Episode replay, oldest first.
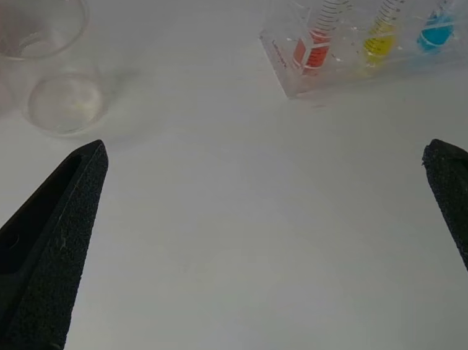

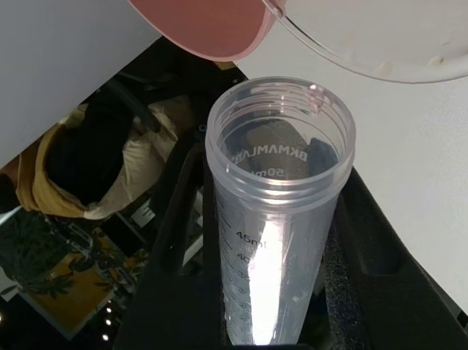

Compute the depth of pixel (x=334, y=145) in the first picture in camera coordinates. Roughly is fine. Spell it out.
Thirty-nine centimetres
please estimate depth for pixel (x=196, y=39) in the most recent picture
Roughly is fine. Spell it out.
Twenty-three centimetres
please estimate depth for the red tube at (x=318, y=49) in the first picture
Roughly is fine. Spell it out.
Thirty-six centimetres
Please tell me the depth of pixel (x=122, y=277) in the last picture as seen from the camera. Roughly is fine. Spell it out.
Three hundred twenty-nine centimetres
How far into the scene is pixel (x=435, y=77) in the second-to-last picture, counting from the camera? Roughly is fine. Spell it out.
Forty-four centimetres
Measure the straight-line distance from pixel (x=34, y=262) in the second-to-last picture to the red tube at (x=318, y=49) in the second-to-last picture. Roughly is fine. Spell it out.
Thirty-three centimetres
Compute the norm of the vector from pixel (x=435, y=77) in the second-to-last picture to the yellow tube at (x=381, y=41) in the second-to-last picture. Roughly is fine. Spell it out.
Ten centimetres
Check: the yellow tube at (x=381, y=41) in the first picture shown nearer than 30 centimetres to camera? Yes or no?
No
